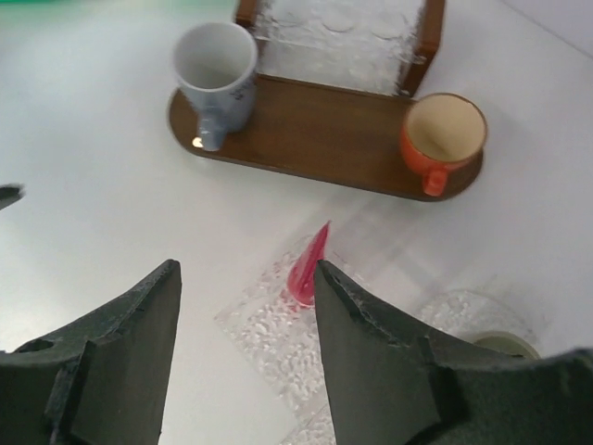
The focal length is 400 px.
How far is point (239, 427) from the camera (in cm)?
33.8
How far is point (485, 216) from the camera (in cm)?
37.5
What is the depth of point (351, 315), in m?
0.095
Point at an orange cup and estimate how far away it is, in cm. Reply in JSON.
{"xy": [444, 124], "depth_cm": 32.6}
